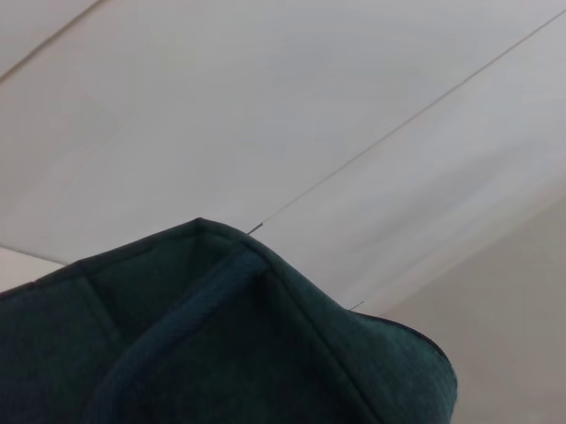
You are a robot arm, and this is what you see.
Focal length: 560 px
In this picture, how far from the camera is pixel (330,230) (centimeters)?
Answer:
Close to 79.4 centimeters.
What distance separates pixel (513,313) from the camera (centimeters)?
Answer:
154.2 centimeters from the camera.
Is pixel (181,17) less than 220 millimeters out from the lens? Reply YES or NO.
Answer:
NO
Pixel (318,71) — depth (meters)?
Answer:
About 0.465 meters.
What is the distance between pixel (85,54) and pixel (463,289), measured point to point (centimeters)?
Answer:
Estimated: 143.7 centimeters.
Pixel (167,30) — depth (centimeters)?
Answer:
That's 35.0 centimeters.
